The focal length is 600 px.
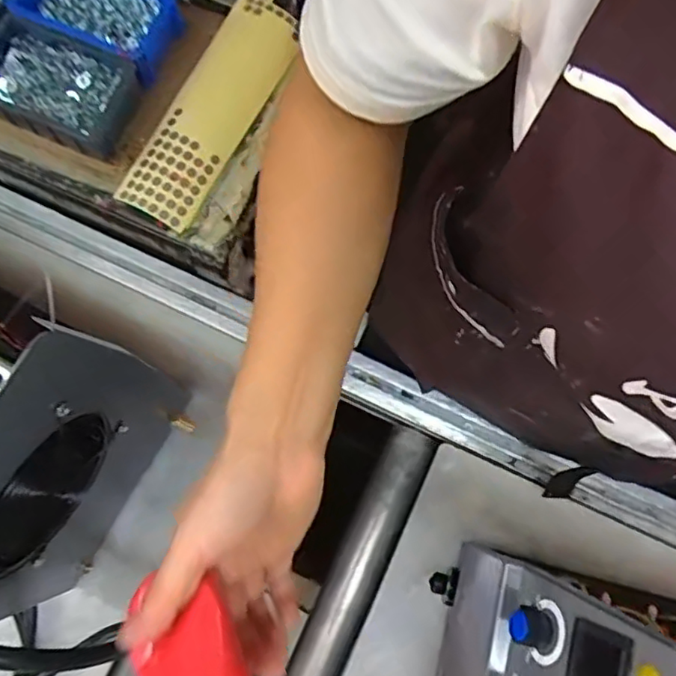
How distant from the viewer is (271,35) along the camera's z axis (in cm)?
64.7

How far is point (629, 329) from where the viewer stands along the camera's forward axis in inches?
8.85

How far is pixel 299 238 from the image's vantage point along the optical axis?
327 mm

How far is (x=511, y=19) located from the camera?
20.4 cm

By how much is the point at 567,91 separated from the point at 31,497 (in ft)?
1.131

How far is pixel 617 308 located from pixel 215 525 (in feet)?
0.682

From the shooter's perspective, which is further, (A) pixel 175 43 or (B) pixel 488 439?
(A) pixel 175 43

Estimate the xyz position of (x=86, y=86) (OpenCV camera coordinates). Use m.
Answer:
(-0.250, -0.249, 0.593)

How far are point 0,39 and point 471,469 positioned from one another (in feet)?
2.083

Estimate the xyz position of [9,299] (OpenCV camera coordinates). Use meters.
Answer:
(-0.310, -0.036, 0.557)

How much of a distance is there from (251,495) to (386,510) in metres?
0.299

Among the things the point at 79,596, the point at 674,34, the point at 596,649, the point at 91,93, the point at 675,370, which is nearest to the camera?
the point at 674,34

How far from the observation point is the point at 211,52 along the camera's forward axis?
0.624 metres

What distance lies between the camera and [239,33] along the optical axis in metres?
0.637

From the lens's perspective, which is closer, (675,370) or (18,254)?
(675,370)

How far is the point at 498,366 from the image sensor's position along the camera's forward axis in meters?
0.414

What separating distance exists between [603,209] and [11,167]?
60.9 centimetres

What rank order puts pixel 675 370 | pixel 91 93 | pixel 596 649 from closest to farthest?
pixel 675 370
pixel 596 649
pixel 91 93

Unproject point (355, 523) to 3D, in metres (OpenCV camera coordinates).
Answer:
(0.017, 0.180, 0.576)

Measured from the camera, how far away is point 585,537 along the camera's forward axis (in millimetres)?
556

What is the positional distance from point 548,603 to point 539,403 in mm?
129

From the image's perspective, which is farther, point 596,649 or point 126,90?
point 126,90

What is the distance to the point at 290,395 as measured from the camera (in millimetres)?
315
